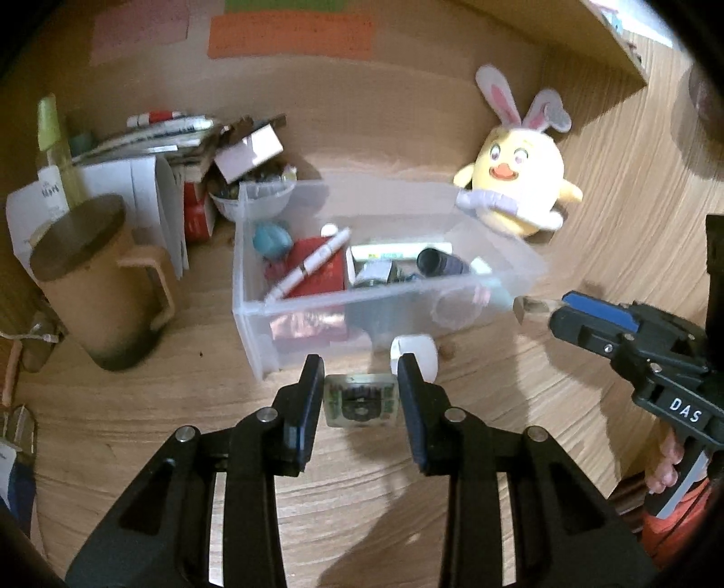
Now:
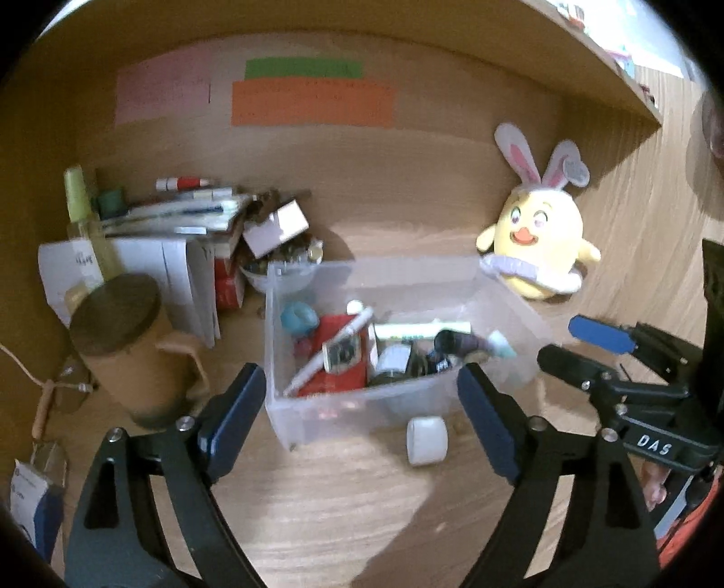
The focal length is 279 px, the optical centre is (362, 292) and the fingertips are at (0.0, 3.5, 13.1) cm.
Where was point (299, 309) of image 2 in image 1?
[272, 232]
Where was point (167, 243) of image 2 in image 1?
[136, 161]
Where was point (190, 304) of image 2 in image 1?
[156, 224]
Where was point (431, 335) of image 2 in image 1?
[413, 255]
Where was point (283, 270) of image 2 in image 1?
[255, 191]
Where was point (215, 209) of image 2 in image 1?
[187, 130]
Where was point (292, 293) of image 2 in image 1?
[264, 218]
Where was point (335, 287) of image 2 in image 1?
[310, 216]
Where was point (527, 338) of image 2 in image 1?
[508, 270]
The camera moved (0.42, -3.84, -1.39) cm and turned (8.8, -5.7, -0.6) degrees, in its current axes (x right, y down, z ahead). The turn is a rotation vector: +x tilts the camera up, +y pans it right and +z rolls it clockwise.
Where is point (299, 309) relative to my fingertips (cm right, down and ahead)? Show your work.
Same point in image 1: (272, 232)
Lens distortion: too large to triangulate
Depth ≈ 29.2 cm
Right of the camera = (x − centre x) × depth / focal length = (299 − 362) × 29.2 / 279 = -6.6 cm
Down from the camera = (y − centre y) × depth / focal length = (309 − 292) × 29.2 / 279 = 1.8 cm
From the fingertips = (right, down, depth) − fingertips = (-6.6, 1.8, 29.2) − (0.0, 3.5, 13.1) = (-6.6, -1.7, 16.1) cm
If I closed now, would that point be between the fingertips? no
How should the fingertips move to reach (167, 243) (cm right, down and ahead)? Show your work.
Same point in image 1: (136, 161)
Lens distortion: too large to triangulate
Depth ≈ 18.9 cm
Right of the camera ≈ -16.3 cm
Down from the camera ≈ -4.2 cm
From the fingertips = (right, down, depth) − fingertips = (-16.3, -4.2, 18.9) − (0.0, 3.5, 13.1) = (-16.3, -7.7, 5.8) cm
If I closed now, would that point be between the fingertips? no
